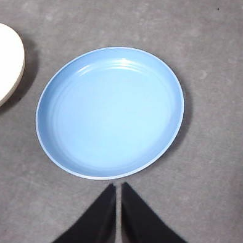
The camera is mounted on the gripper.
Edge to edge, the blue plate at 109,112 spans 19.8 centimetres.
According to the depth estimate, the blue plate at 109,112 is 39.1 centimetres from the camera.
